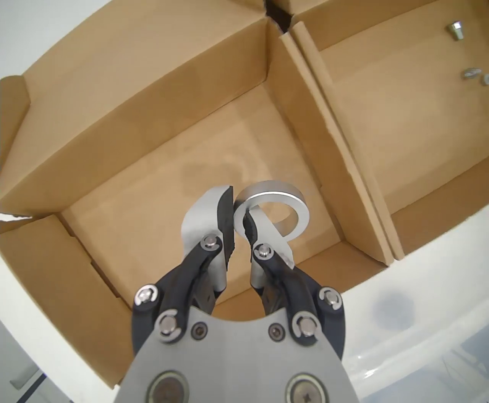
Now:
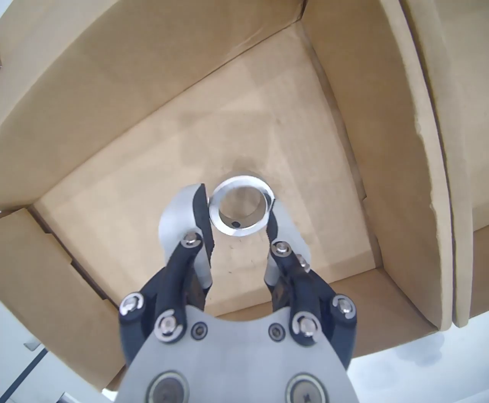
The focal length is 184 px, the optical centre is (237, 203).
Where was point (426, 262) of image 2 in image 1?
[361, 215]
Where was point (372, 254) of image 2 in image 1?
[335, 230]
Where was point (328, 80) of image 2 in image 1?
[285, 114]
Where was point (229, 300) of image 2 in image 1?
[230, 285]
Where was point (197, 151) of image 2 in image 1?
[203, 162]
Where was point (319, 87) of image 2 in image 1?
[281, 118]
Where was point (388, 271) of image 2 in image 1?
[348, 241]
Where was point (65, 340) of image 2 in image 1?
[82, 333]
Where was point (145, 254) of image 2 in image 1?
[159, 249]
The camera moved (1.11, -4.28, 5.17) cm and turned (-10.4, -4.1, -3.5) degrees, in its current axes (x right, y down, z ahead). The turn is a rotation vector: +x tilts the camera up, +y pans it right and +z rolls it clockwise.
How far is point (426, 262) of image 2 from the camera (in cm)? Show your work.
Match in image 1: (361, 215)
Lens distortion: too large to triangulate
Depth ~ 9.4 cm
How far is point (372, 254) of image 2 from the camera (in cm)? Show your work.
Match in image 1: (335, 230)
Lens distortion: small
Without the rotation = (335, 230) rotated by (10.4, 4.1, 3.5) degrees = (350, 203)
Disparity in y = 203 - 254 = -51 px
Pixels from centre = 203 - 203 = 0 px
Depth = (focal length * move down - pixels from centre * move ahead) / disparity = (184 * (-4.28) - 0 * 5.17) / (-51) = (-787.52 - 0) / (-51) = -787.52 / (-51) = 15.4 cm
